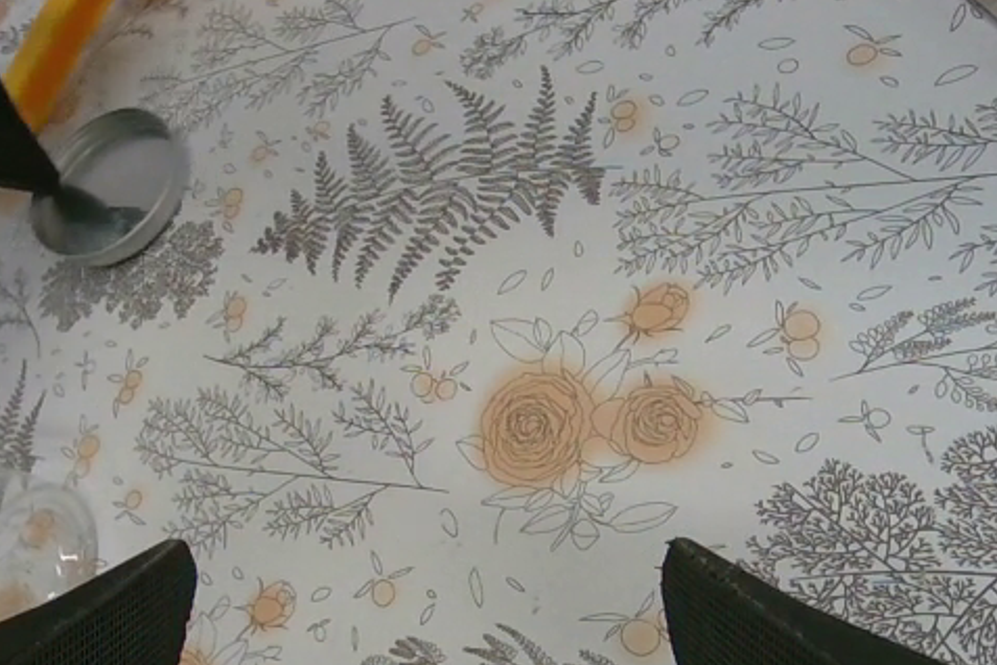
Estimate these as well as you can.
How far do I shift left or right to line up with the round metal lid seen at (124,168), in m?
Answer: left: 0.159 meters
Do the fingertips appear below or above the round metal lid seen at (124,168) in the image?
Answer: below
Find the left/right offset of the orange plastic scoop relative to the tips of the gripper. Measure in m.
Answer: left: 0.215 meters
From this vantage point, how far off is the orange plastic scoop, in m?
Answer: 0.449 meters
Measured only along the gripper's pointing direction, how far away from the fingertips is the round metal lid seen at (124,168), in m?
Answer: 0.300 meters
